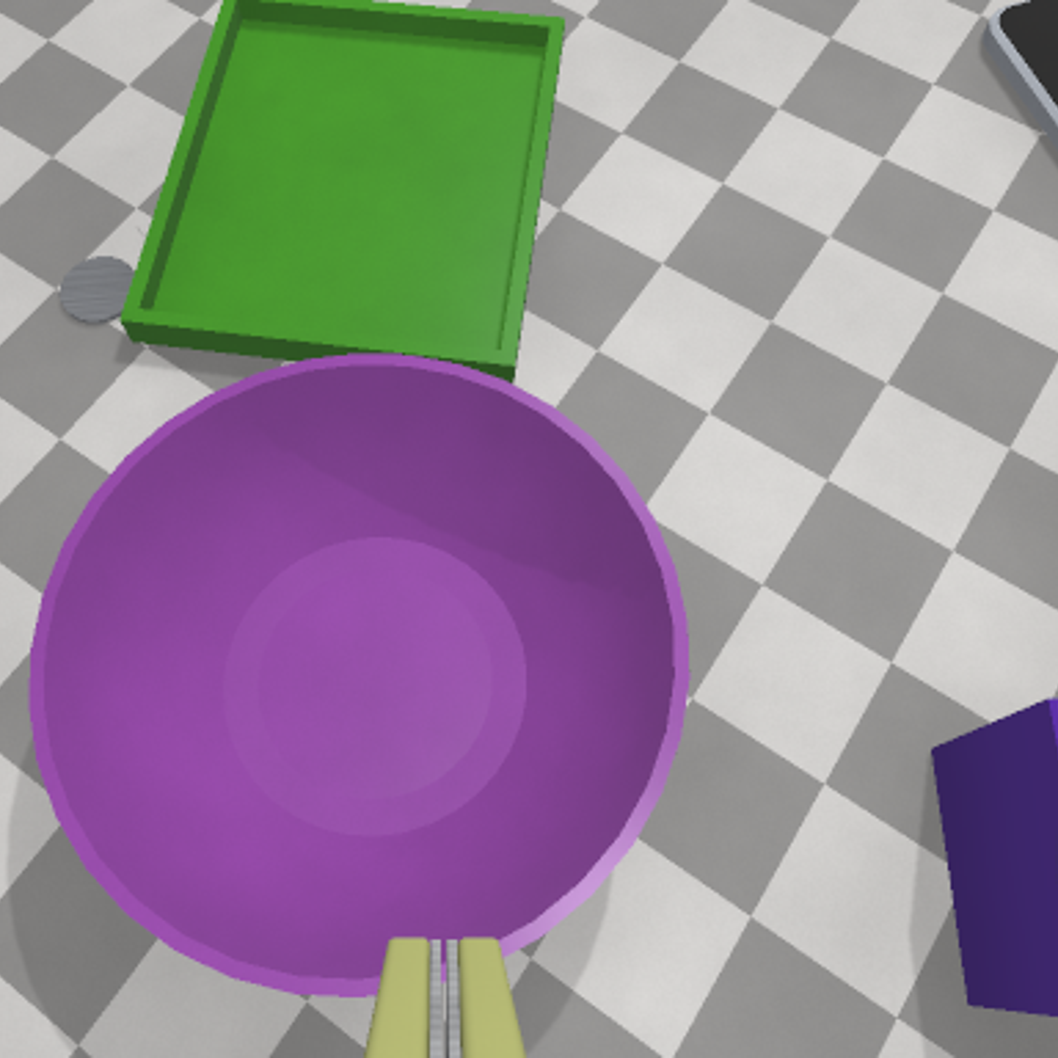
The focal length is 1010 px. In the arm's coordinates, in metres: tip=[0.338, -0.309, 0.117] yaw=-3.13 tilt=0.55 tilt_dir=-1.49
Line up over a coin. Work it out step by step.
Coin: at (97, 290)
Spot straight below the gripper: (458, 988)
Gap right in the picture ≈ -0.103 m
Gap up in the picture ≈ 0.181 m
Picture right, in the arm's axes = (cos(yaw), sin(yaw)) = (cos(-3.13), sin(-3.13)) = (-1.000, -0.012)
Picture up, in the arm's axes = (-sin(yaw), cos(yaw)) = (0.012, -1.000)
Move = gap right * picture right + gap up * picture up = -0.103 * (-1.000, -0.012) + 0.181 * (0.012, -1.000) = (0.105, -0.180) m
Target = tip + move = (0.338, -0.309) + (0.105, -0.180) = (0.443, -0.489) m
Distance to move = sqrt(0.105^2 + (-0.180)^2) = 0.208 m
Lined up before the move (within 0.02 m)? 0.208 >= 0.02, so no
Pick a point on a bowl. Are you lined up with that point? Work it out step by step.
Bowl: at (356, 670)
Spot straight below the gripper: (458, 988)
Gap right in the picture ≈ -0.024 m
Gap up in the picture ≈ 0.069 m
Picture right, in the arm's axes = (cos(yaw), sin(yaw)) = (cos(-3.13), sin(-3.13)) = (-1.000, -0.012)
Picture up, in the arm's axes = (-sin(yaw), cos(yaw)) = (0.012, -1.000)
Move = gap right * picture right + gap up * picture up = -0.024 * (-1.000, -0.012) + 0.069 * (0.012, -1.000) = (0.025, -0.069) m
Target = tip + move = (0.338, -0.309) + (0.025, -0.069) = (0.363, -0.378) m
Distance to move = sqrt(0.025^2 + (-0.069)^2) = 0.073 m
Lined up (within 0.02 m)? 0.073 >= 0.02, so no
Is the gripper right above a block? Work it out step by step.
Block: at (1056, 858)
Spot straight below the gripper: (458, 988)
Gap right in the picture ≈ 0.109 m
Gap up in the picture ≈ 0.024 m
Picture right, in the arm's axes = (cos(yaw), sin(yaw)) = (cos(-3.13), sin(-3.13)) = (-1.000, -0.012)
Picture up, in the arm's axes = (-sin(yaw), cos(yaw)) = (0.012, -1.000)
Move = gap right * picture right + gap up * picture up = 0.109 * (-1.000, -0.012) + 0.024 * (0.012, -1.000) = (-0.109, -0.025) m
Target = tip + move = (0.338, -0.309) + (-0.109, -0.025) = (0.229, -0.334) m
Distance to move = sqrt((-0.109)^2 + (-0.025)^2) = 0.112 m
Lined up (within 0.02 m)? 0.112 >= 0.02, so no
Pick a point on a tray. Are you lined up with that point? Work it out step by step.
Tray: at (354, 185)
Spot straight below the gripper: (458, 988)
Gap right in the picture ≈ -0.031 m
Gap up in the picture ≈ 0.216 m
Picture right, in the arm's axes = (cos(yaw), sin(yaw)) = (cos(-3.13), sin(-3.13)) = (-1.000, -0.012)
Picture up, in the arm's axes = (-sin(yaw), cos(yaw)) = (0.012, -1.000)
Move = gap right * picture right + gap up * picture up = -0.031 * (-1.000, -0.012) + 0.216 * (0.012, -1.000) = (0.034, -0.216) m
Target = tip + move = (0.338, -0.309) + (0.034, -0.216) = (0.372, -0.525) m
Distance to move = sqrt(0.034^2 + (-0.216)^2) = 0.219 m
Lined up (within 0.02 m)? 0.219 >= 0.02, so no
